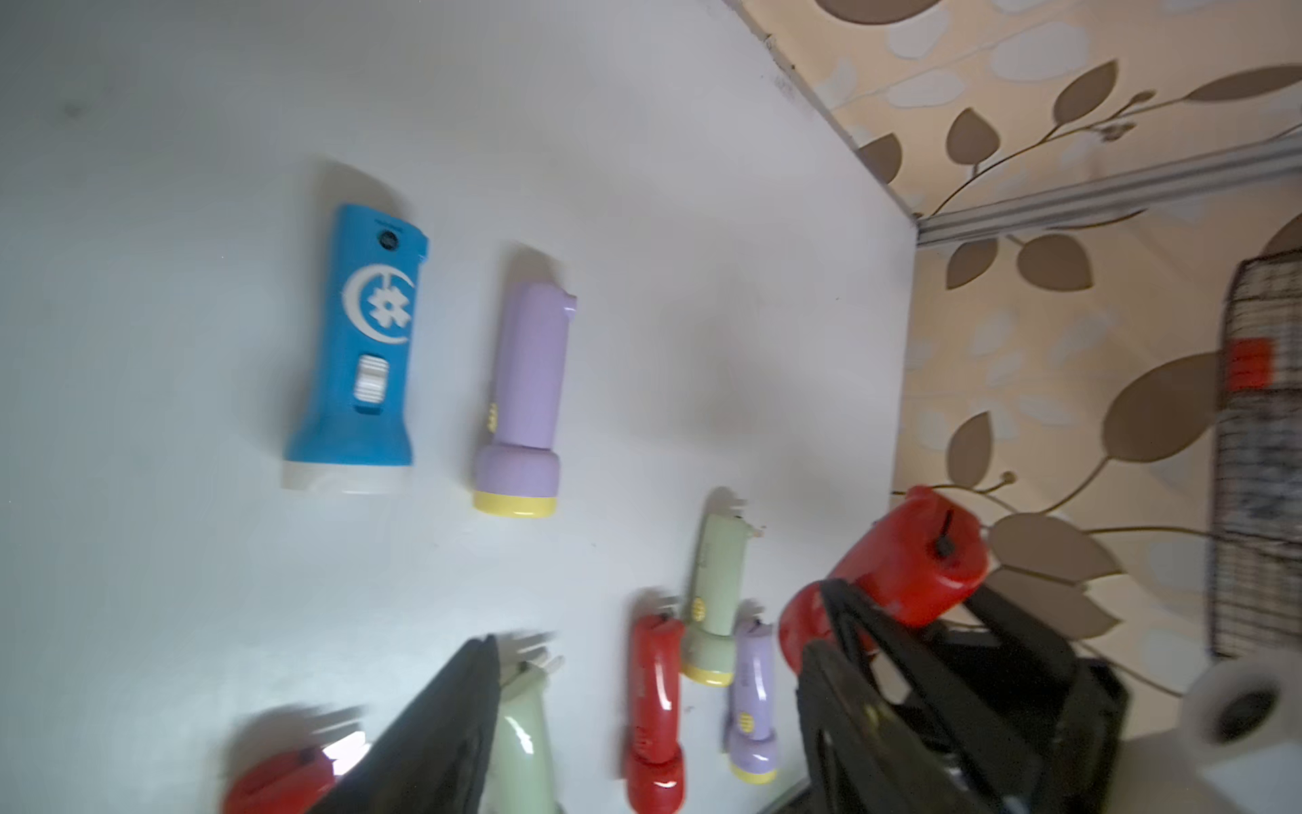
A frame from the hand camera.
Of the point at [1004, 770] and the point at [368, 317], the point at [1004, 770] is higher.
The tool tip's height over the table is 0.19 m.
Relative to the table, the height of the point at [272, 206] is 0.00 m.
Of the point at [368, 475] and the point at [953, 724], the point at [368, 475] is lower.
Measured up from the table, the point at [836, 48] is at 0.03 m.
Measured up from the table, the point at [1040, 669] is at 0.23 m.
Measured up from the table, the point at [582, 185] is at 0.00 m.
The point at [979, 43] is 0.13 m above the table.
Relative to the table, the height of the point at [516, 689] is 0.02 m.
